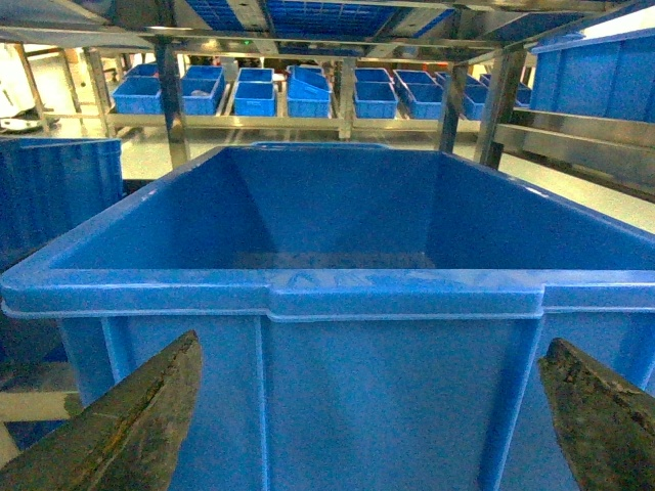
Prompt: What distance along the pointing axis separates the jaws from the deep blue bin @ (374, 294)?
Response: 68 mm

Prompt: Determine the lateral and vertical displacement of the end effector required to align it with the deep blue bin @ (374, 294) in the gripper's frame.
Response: 6 mm to the right; 33 mm down

